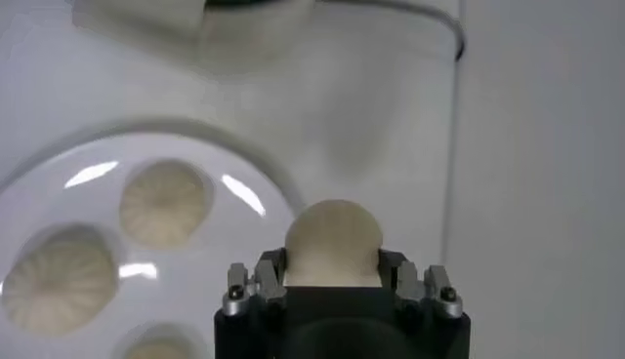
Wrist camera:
The range from the camera to point (x=200, y=212) is 0.375m.
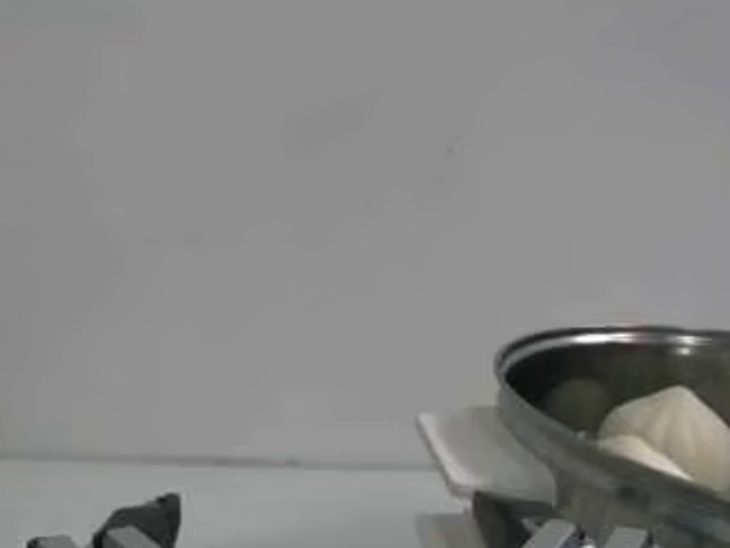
The range from the camera to point (x=506, y=482) is 0.310m.
